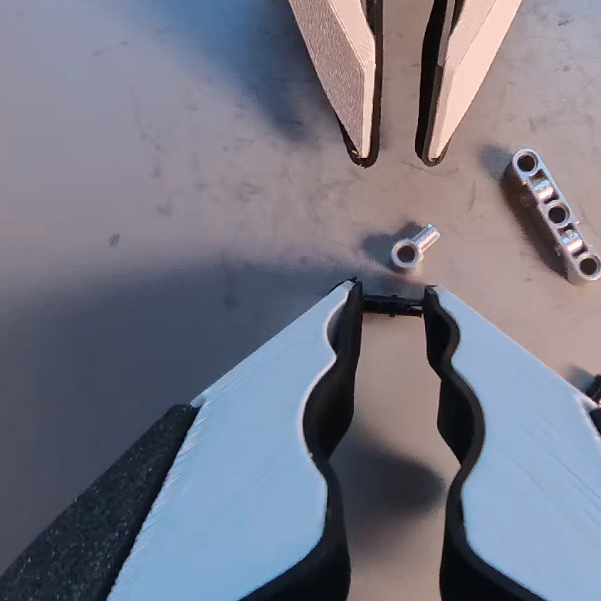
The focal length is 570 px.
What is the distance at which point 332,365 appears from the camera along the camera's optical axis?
0.344ft

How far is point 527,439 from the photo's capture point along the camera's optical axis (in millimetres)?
83

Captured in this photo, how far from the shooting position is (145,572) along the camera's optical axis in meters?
0.070

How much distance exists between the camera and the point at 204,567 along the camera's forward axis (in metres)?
0.070

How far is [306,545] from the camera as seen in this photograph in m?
0.070

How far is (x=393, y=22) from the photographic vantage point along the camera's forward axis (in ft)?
0.551

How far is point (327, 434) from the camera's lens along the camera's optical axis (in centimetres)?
10.2

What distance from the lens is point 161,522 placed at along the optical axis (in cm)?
7.7

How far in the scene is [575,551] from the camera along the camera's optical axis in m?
0.064

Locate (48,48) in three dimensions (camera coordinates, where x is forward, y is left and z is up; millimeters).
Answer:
(177, 64, 65)
